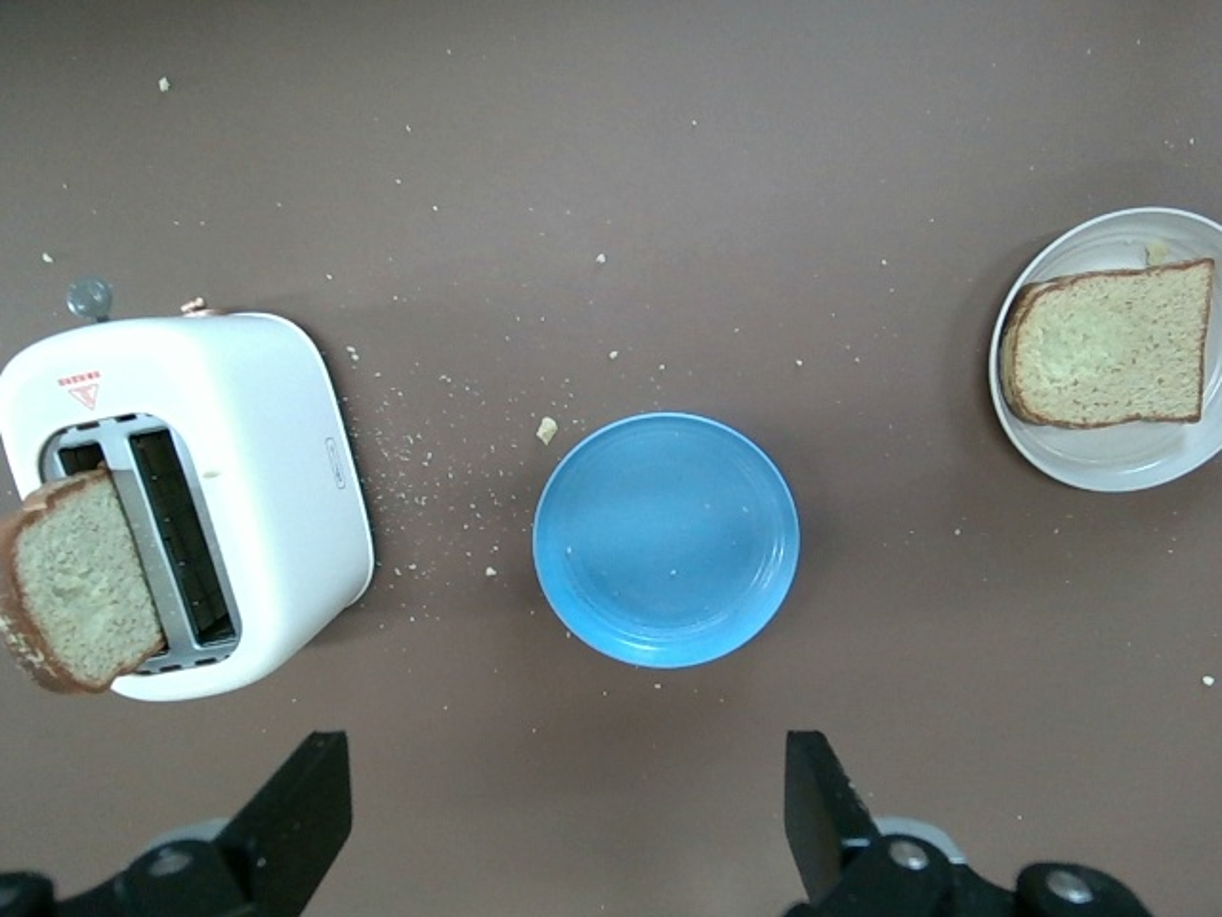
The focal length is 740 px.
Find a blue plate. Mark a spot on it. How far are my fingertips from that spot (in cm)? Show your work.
Where the fingertips would meet: at (571, 746), depth ≈ 16.4 cm
Blue plate: at (669, 516), depth ≈ 56.2 cm
Ahead = object depth - fingertip depth = 56.2 - 16.4 = 39.8 cm
Right of the fingertips ≈ 4.9 cm
Down from the fingertips ≈ -2.5 cm
Distance = √(ahead² + right² + down²) = √(39.8² + 4.9² + (-2.5)²) = 40.2 cm
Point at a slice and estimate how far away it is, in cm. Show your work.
Position in the image: (1104, 344)
Edges: (1104, 272), (1113, 425)
Size in the image = √((1113 - 1104)² + (425 - 272)²) = 153 px
True size ≈ 10.7 cm
Distance from the camera = focal length · true size / size in the image = 740 · 10.7 / 153 = 51.8 cm
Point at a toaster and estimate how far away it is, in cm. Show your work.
Position in the image: (205, 409)
Edges: (136, 320), (255, 679)
Size in the image = √((255 - 136)² + (679 - 320)²) = 378 px
True size ≈ 21.3 cm
Distance from the camera = focal length · true size / size in the image = 740 · 21.3 / 378 = 41.7 cm
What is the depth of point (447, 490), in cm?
57.0
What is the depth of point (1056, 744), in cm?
59.9
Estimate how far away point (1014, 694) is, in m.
0.59
